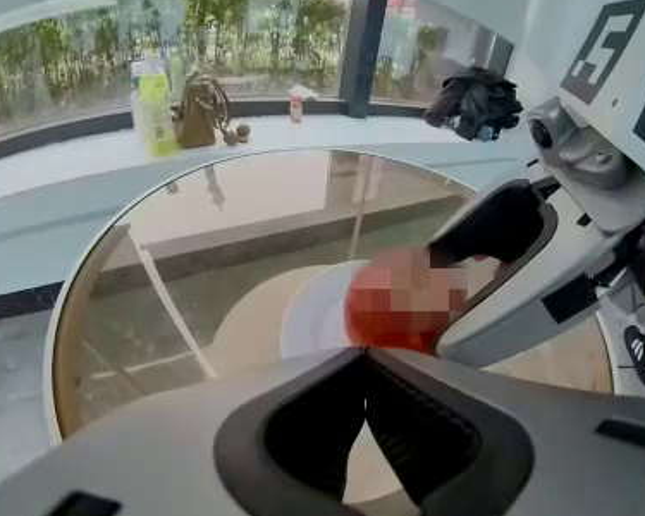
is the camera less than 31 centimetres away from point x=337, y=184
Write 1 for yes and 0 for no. 0
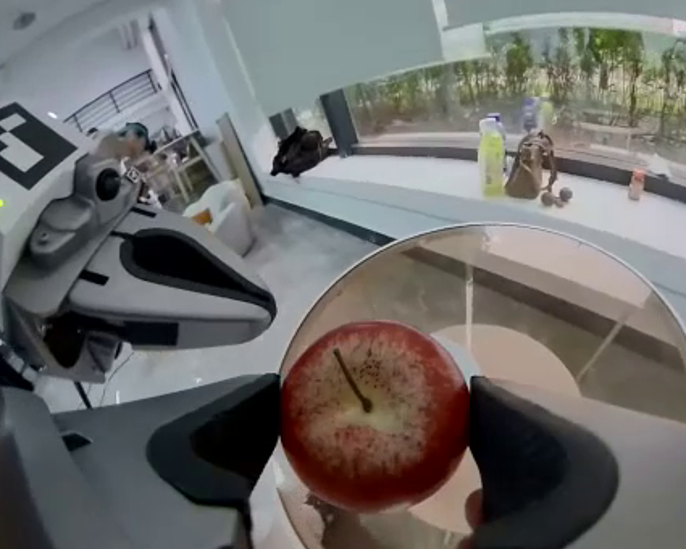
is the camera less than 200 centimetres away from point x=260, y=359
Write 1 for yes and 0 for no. 1
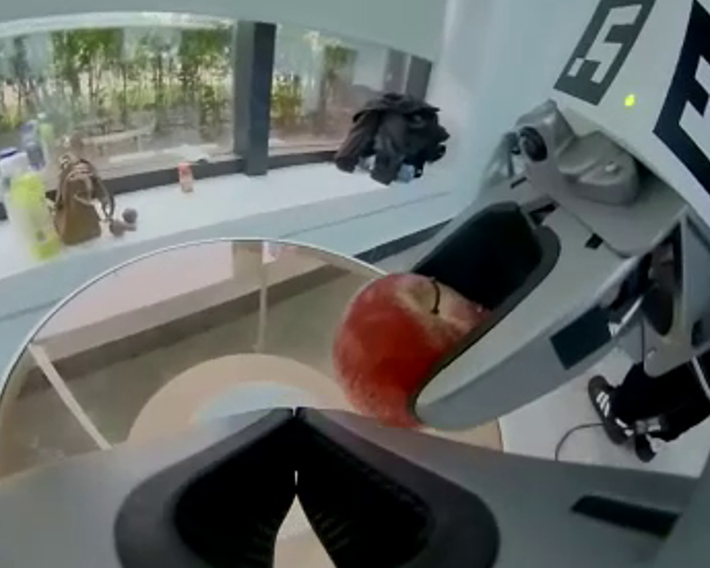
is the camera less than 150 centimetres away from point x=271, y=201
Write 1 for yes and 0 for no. 1
